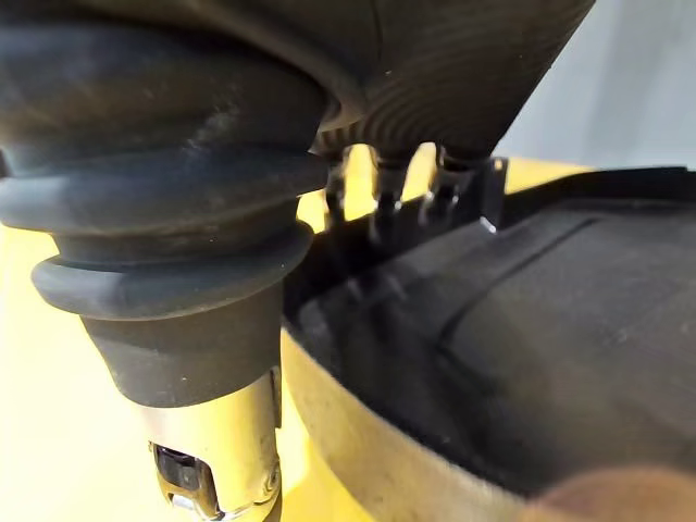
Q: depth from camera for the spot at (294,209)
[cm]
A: 6.4 centimeters
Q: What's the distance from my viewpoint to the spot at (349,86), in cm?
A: 6.1 centimeters
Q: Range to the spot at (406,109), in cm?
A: 7.8 centimeters
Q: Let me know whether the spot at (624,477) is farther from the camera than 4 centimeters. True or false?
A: True
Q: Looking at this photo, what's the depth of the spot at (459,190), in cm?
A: 12.8 centimeters
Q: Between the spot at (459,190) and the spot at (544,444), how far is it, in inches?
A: 3.8 inches
